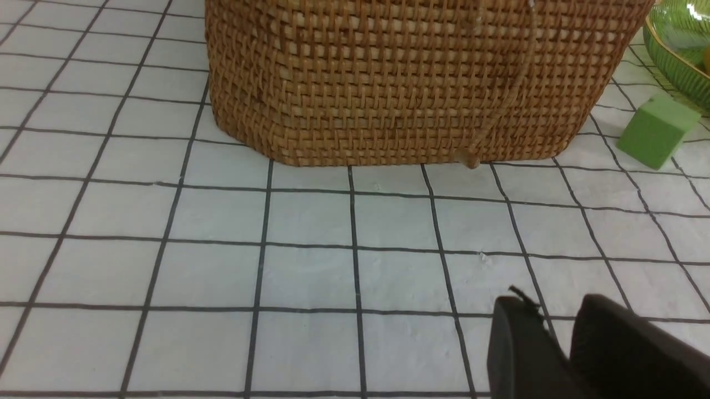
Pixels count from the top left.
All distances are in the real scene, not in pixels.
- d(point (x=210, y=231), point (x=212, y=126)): 0.088 m
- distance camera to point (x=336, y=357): 0.217 m
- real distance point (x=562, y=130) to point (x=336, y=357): 0.210 m
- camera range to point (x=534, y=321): 0.101 m
